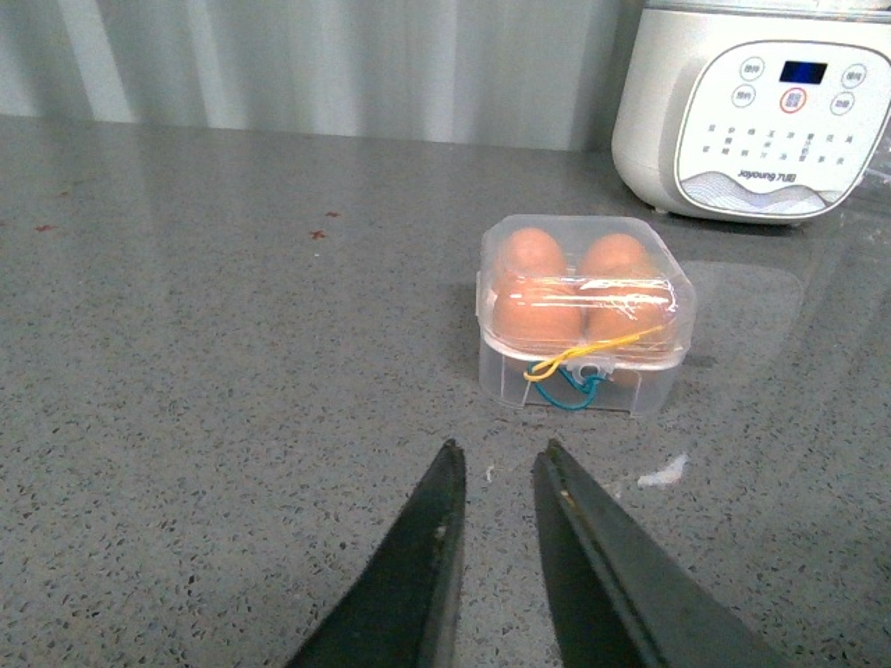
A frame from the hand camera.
Input: closer to the fingers: the smooth orange-brown egg seen at 536,316 or the white kitchen appliance
Output: smooth orange-brown egg
